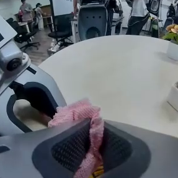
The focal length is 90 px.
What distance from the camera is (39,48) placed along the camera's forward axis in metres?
2.320

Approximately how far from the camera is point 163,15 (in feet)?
7.869

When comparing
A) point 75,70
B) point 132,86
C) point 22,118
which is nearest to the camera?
point 22,118

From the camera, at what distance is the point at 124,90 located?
211mm

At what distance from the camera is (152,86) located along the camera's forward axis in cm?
21.1

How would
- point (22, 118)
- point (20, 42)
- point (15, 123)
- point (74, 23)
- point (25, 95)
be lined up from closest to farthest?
point (15, 123) < point (25, 95) < point (22, 118) < point (74, 23) < point (20, 42)

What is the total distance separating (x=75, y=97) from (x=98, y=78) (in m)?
0.084

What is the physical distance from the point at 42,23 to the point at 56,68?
15.803 ft

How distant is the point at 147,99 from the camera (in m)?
0.186

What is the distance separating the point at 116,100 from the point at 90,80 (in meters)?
0.085

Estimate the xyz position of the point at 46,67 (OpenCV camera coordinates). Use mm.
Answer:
(-148, -71, 302)

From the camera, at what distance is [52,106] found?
13.7 centimetres

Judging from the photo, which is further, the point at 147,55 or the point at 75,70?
the point at 147,55

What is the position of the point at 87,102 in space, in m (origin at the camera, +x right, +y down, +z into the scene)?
(-0.002, 0.019, 0.131)

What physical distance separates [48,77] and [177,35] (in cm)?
44.8

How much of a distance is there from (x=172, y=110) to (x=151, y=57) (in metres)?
0.249

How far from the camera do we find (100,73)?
0.857 ft

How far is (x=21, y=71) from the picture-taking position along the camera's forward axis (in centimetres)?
10.7

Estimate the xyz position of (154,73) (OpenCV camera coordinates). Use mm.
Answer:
(200, -42, 246)

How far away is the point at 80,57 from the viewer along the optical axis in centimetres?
33.9

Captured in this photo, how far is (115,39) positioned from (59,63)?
364 millimetres

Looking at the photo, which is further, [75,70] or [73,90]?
[75,70]

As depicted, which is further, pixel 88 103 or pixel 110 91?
pixel 110 91
